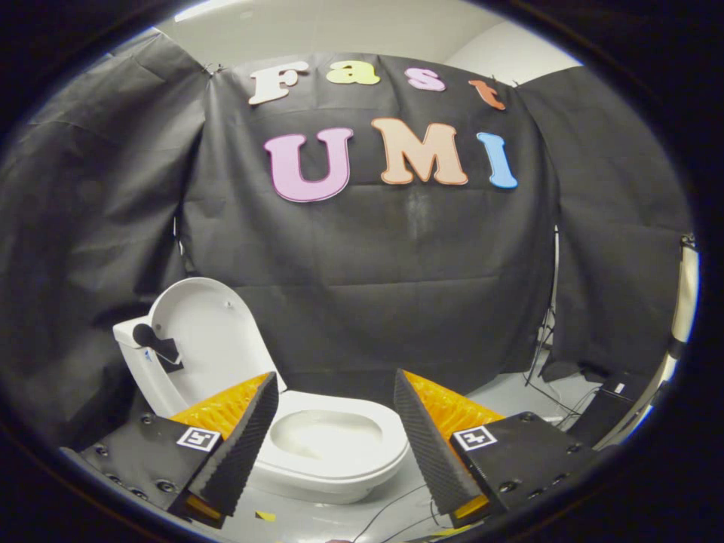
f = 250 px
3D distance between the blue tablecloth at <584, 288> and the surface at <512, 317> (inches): not in the image
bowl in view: yes
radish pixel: not in the image
